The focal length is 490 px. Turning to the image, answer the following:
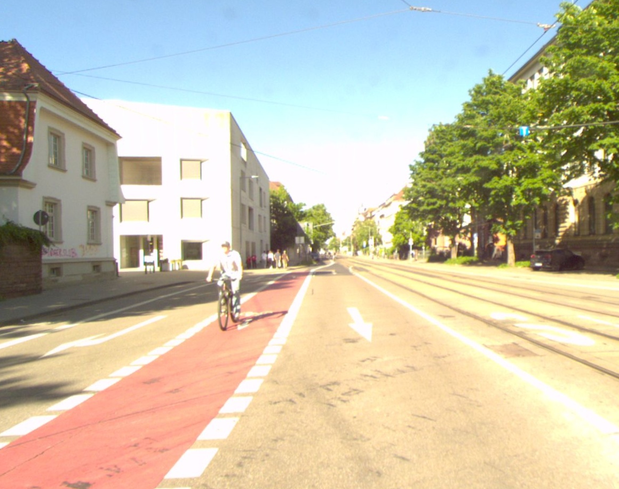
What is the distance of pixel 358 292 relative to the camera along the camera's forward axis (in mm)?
19056

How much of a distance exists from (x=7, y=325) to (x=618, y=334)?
1393cm

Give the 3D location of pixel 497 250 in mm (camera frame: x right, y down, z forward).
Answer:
(24251, 674, 58731)

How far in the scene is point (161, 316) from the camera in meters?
14.3

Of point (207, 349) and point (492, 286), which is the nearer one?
point (207, 349)

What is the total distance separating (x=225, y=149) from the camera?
43.6m

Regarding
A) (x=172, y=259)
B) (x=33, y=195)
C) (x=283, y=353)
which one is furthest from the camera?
(x=172, y=259)

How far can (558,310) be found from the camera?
1164 cm

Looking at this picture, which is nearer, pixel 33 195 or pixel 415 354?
pixel 415 354

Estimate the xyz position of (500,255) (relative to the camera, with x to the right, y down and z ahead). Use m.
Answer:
(23.56, 1.37, 55.94)

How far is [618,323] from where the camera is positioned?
935 cm

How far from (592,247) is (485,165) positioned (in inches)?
417

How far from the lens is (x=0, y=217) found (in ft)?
68.3

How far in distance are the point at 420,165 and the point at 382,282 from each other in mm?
32996

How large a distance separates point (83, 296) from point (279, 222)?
59127mm

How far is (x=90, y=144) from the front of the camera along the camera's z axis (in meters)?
27.1

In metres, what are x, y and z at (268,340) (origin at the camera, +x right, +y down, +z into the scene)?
(-0.69, 1.85, 9.53)

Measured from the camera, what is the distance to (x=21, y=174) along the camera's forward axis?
66.8 ft

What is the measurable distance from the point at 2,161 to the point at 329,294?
525 inches

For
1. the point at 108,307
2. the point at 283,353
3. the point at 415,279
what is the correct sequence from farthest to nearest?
1. the point at 415,279
2. the point at 108,307
3. the point at 283,353

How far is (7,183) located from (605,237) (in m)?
34.5

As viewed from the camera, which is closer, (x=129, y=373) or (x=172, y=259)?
(x=129, y=373)

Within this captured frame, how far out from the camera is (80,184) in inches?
1016
